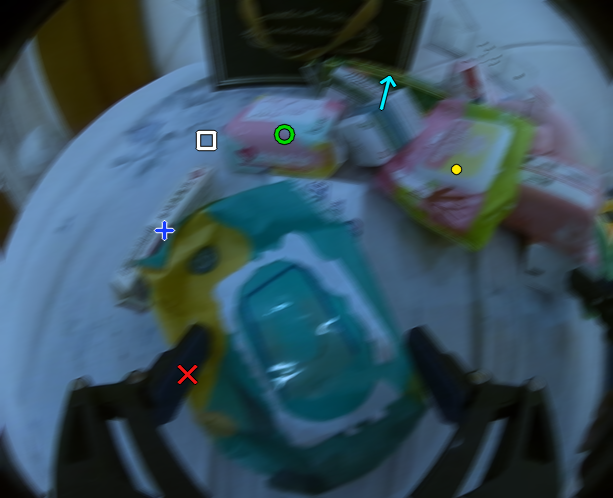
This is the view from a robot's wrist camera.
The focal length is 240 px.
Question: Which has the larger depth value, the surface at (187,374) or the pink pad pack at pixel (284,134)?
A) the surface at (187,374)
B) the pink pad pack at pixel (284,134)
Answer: B) the pink pad pack at pixel (284,134)

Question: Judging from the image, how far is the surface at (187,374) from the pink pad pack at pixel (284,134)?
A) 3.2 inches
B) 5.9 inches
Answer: B) 5.9 inches

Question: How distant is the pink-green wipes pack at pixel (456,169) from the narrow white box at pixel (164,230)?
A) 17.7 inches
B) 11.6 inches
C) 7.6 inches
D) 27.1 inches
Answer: C) 7.6 inches

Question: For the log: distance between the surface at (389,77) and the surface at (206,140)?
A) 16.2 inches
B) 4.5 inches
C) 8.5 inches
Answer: C) 8.5 inches

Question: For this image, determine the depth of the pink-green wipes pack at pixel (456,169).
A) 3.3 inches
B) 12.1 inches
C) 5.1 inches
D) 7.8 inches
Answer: C) 5.1 inches

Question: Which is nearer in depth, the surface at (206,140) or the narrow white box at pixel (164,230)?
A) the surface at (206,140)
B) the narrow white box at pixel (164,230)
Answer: B) the narrow white box at pixel (164,230)

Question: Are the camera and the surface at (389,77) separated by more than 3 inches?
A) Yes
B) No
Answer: A) Yes

